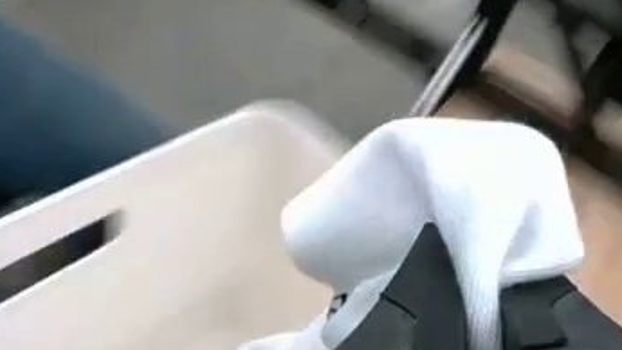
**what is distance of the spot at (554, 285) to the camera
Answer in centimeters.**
7.6 centimeters

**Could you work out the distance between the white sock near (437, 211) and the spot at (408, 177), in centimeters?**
1.4 centimeters

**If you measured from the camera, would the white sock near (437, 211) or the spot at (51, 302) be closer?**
the white sock near (437, 211)

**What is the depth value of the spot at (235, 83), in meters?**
1.950 meters

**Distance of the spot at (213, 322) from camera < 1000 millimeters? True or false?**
true

